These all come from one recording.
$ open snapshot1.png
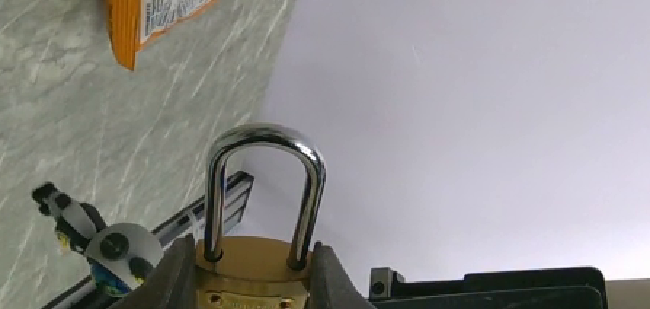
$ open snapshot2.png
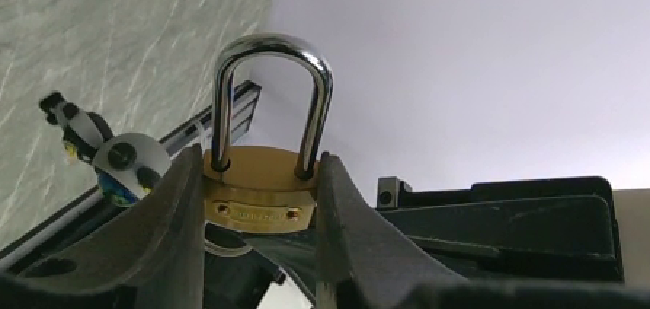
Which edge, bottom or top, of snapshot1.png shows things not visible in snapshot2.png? Top.
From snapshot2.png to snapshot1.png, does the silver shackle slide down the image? Yes.
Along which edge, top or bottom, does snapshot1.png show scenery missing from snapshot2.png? Top.
